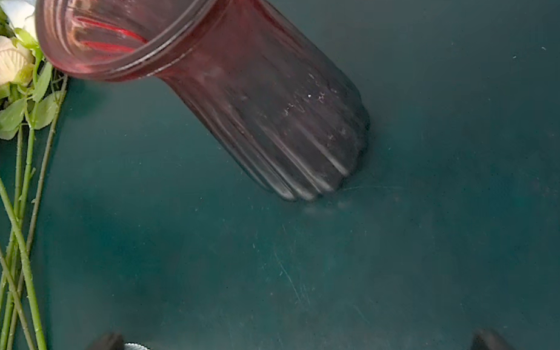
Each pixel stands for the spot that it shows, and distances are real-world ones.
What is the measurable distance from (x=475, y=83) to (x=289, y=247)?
0.188m

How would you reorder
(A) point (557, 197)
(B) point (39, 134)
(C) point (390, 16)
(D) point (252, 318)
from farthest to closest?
(B) point (39, 134) → (C) point (390, 16) → (D) point (252, 318) → (A) point (557, 197)

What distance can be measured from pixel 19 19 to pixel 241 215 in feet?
1.219

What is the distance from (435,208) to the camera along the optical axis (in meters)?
0.297

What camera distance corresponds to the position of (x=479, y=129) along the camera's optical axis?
0.979 feet

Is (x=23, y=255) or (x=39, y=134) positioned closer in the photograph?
(x=23, y=255)

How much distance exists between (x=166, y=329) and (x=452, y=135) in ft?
0.897

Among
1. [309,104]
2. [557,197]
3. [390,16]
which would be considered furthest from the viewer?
[390,16]

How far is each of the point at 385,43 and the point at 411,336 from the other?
21.7 cm

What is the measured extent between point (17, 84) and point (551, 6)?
1.847ft

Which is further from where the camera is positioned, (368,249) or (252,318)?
(252,318)

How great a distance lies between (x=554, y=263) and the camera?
26.1 cm

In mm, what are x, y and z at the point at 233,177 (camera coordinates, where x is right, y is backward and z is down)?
(-41, -372, 0)

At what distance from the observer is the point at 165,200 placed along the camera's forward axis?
1.292 ft

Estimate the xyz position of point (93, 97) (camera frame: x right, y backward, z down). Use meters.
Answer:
(-0.219, -0.478, -0.088)

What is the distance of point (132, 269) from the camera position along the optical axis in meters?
0.387

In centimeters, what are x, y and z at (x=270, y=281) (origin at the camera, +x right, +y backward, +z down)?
(-0.7, -33.2, 7.6)

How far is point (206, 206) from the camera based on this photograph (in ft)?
1.227

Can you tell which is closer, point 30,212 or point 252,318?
point 252,318

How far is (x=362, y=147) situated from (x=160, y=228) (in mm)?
200

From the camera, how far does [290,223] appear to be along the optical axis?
0.338m

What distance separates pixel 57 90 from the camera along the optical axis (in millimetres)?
501

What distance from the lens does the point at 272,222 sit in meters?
0.344
